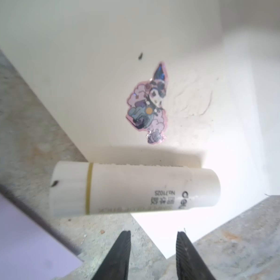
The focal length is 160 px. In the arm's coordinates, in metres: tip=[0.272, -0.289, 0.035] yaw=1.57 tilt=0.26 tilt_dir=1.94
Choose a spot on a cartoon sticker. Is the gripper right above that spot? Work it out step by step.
Cartoon sticker: pixel (150, 104)
Going straight down, the gripper lands at: (144, 211)
Gap right in the image ≈ 0.005 m
Gap up in the image ≈ 0.071 m
Image right, in the arm's axes = (cos(yaw), sin(yaw)) = (cos(1.57), sin(1.57)) = (0.001, 1.000)
Image up, in the arm's axes = (-sin(yaw), cos(yaw)) = (-1.000, 0.001)
Move = gap right · image right + gap up · image up = 0.005 · (0.001, 1.000) + 0.071 · (-1.000, 0.001) = (-0.071, 0.005) m
Target = tip + move = (0.272, -0.289) + (-0.071, 0.005) = (0.201, -0.284) m
Distance to move = √((-0.071)² + 0.005²) = 0.071 m
Lined up (within 0.02 m)? 0.071 ≥ 0.02, so no
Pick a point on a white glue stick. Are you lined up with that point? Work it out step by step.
White glue stick: pixel (131, 191)
Going straight down, the gripper lands at: (144, 211)
Gap right in the image ≈ -0.010 m
Gap up in the image ≈ 0.035 m
Image right, in the arm's axes = (cos(yaw), sin(yaw)) = (cos(1.57), sin(1.57)) = (0.001, 1.000)
Image up, in the arm's axes = (-sin(yaw), cos(yaw)) = (-1.000, 0.001)
Move = gap right · image right + gap up · image up = -0.010 · (0.001, 1.000) + 0.035 · (-1.000, 0.001) = (-0.035, -0.010) m
Target = tip + move = (0.272, -0.289) + (-0.035, -0.010) = (0.237, -0.299) m
Distance to move = √((-0.035)² + (-0.010)²) = 0.036 m
Lined up (within 0.02 m)? 0.036 ≥ 0.02, so no
